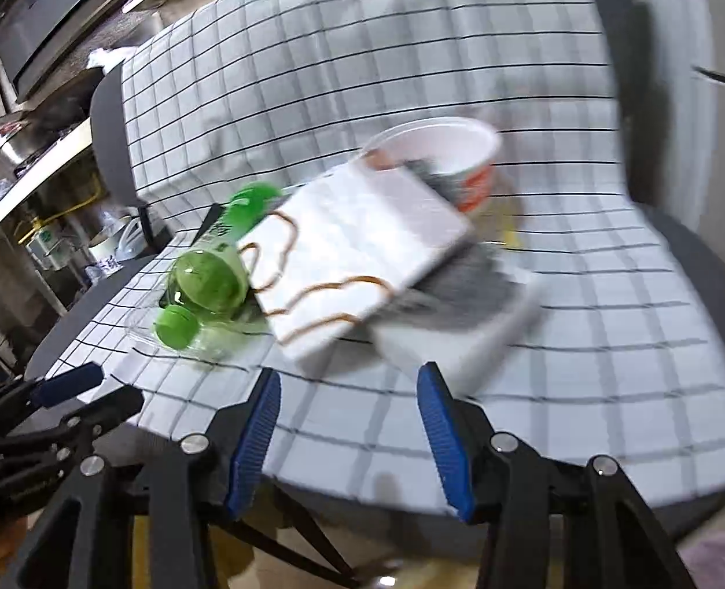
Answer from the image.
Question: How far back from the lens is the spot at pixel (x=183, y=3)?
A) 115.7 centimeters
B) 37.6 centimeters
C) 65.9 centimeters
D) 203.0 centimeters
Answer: C

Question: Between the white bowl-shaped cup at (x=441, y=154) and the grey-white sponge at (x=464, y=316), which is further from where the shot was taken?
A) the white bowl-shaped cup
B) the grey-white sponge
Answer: A

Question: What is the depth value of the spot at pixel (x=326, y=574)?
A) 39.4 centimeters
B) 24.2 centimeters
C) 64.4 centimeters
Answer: A

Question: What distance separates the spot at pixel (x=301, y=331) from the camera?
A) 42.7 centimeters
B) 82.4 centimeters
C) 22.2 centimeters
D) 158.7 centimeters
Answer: C

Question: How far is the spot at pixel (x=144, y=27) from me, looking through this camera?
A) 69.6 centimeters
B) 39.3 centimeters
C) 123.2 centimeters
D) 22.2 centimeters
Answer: A

